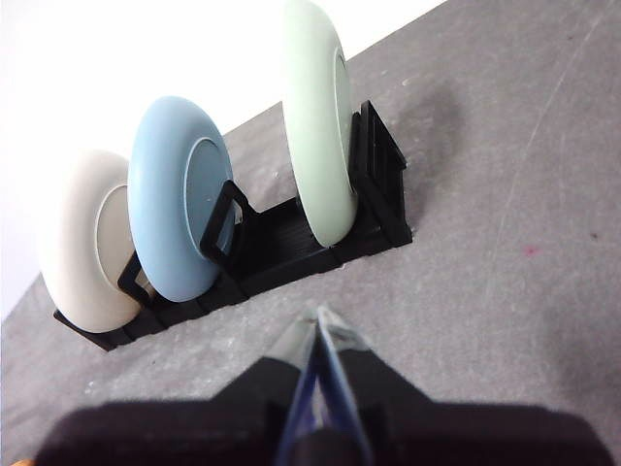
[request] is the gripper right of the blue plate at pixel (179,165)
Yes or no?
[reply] yes
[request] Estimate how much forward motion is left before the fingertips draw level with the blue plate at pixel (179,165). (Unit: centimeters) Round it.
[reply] Around 25 cm forward.
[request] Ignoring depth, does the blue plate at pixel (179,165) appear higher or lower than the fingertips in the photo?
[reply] In the photo, the blue plate at pixel (179,165) appears higher than the fingertips.
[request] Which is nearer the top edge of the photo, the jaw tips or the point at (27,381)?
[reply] The jaw tips are closer to the top edge than the point at (27,381).
